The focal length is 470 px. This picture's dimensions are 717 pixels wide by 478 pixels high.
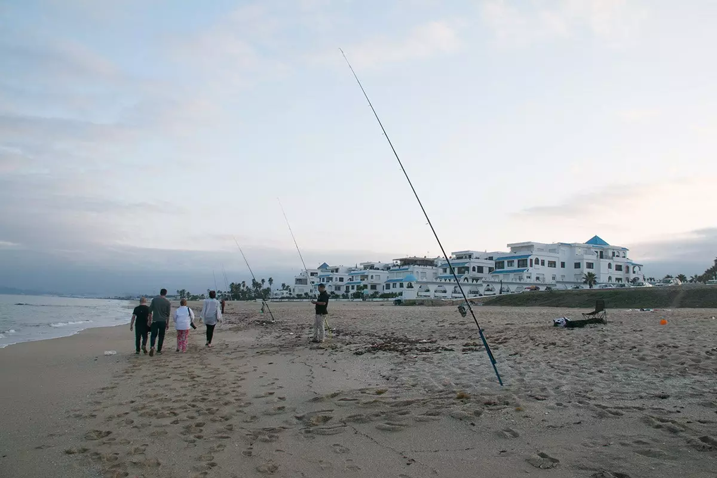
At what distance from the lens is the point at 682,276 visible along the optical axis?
218ft

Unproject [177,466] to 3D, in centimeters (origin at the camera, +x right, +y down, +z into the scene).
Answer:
(-161, 203, 423)

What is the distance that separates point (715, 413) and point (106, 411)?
7120 millimetres

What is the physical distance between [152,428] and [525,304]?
118 feet

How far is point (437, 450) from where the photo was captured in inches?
173

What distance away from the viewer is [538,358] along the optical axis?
336 inches

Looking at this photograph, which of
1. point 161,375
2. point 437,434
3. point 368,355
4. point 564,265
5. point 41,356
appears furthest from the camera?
point 564,265

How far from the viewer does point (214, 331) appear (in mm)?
20047

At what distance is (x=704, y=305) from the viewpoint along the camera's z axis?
28.4 meters

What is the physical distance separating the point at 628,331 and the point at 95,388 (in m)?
11.7

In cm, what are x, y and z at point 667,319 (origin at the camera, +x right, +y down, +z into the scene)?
(1045, 272, 1605)

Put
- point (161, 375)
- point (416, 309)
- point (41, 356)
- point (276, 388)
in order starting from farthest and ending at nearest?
point (416, 309) → point (41, 356) → point (161, 375) → point (276, 388)

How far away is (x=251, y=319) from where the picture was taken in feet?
94.6

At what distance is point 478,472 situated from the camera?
390 cm

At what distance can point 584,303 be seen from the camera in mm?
33812

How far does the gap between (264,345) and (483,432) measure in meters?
9.36

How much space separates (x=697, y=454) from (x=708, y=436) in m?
0.46

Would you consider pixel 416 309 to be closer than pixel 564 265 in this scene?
Yes

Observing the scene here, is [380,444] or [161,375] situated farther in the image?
[161,375]

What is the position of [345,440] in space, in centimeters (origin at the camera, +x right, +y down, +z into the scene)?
(-14, 202, 477)

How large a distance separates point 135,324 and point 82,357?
71.0 inches

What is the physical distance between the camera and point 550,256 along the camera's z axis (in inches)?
2525

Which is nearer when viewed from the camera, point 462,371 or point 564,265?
point 462,371
